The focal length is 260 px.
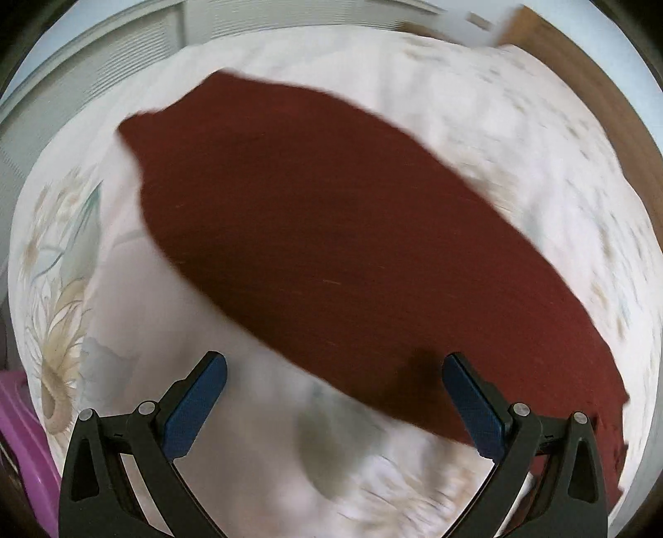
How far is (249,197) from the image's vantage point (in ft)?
0.469

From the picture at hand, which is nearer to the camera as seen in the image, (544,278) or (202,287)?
(202,287)

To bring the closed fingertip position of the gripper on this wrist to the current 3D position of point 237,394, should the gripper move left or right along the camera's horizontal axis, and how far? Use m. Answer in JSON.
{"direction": "left", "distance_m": 0.048}

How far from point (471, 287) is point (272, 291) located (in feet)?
0.396

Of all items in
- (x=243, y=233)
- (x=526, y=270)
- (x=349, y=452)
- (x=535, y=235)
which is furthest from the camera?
(x=535, y=235)

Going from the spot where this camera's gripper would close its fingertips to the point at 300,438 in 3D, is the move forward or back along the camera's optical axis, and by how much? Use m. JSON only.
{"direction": "back", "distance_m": 0.020}

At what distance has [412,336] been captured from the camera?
13.3 cm

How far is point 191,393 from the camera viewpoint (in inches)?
2.90

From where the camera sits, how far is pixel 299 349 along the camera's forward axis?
0.123 meters

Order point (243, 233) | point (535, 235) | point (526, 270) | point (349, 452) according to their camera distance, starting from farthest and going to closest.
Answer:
point (535, 235) > point (526, 270) > point (243, 233) > point (349, 452)

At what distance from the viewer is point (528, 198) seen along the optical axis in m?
0.204

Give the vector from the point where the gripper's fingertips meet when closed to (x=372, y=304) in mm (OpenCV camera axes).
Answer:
(21, -22, 4)

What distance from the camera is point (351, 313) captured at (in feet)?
0.433

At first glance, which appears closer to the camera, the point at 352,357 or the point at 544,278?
the point at 352,357

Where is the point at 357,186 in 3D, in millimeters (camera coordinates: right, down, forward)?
(16, -61, 157)

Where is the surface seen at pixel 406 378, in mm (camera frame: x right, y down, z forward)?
(39, 53, 126)

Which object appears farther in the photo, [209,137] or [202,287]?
[209,137]

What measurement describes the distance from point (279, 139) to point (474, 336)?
18.6cm

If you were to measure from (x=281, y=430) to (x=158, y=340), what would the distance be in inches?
3.16

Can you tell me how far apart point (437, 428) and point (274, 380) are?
9.6 cm

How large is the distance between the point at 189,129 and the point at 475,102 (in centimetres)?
35.9

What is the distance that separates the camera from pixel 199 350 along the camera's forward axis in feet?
0.376

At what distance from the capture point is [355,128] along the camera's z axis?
0.177 m

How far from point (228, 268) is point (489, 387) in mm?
134

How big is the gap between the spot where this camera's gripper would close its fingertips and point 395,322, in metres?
0.036

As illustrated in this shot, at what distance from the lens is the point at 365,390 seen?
122mm

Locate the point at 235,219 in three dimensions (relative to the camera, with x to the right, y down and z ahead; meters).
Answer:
(-0.056, -0.035, 0.138)
